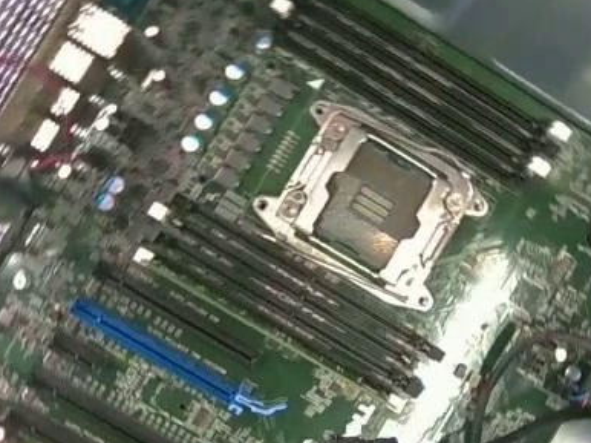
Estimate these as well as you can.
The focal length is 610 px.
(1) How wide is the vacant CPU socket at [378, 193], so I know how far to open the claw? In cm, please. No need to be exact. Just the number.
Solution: 5
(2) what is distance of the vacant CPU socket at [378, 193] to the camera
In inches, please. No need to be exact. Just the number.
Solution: 12
